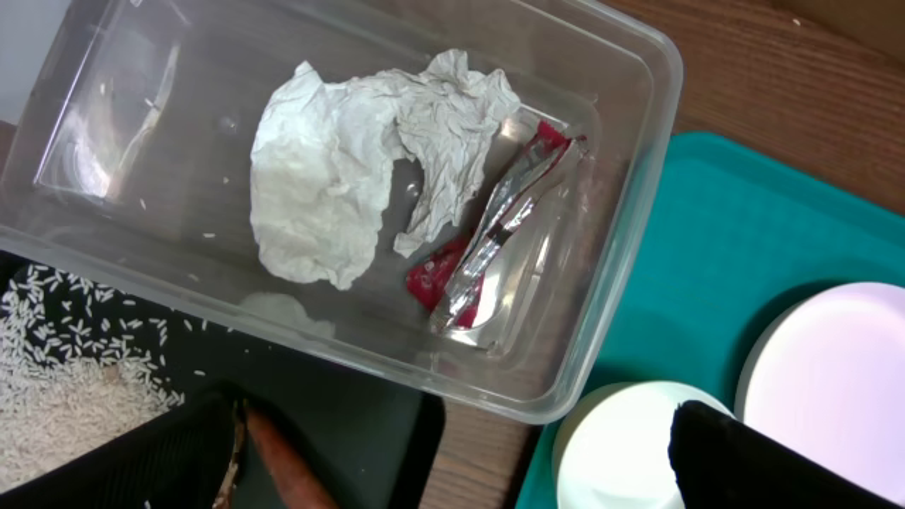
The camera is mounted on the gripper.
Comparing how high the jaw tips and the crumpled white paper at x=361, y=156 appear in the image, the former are lower.
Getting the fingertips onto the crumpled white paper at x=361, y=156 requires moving 54 millimeters to the left, 7 millimeters up and 195 millimeters forward.
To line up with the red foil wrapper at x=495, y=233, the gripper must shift right.
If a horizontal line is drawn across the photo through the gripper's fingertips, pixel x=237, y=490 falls below it.
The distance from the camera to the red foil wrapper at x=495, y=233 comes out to 270 millimeters.
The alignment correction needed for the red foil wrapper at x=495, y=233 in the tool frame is 25 millimeters to the right and 35 millimeters down.
